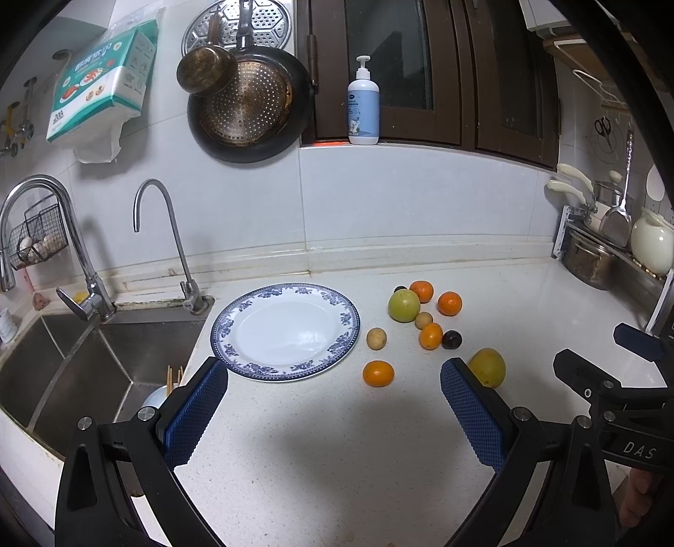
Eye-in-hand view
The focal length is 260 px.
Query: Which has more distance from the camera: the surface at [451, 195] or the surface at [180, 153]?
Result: surface at [451, 195]
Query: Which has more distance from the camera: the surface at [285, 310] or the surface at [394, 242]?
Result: surface at [394, 242]
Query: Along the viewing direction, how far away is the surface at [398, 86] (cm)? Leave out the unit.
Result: 43.0
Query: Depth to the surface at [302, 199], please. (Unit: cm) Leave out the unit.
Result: 46.8
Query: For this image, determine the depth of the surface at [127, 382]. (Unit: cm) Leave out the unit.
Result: 47.5
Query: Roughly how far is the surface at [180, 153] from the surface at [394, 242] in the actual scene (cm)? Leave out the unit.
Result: 47.5
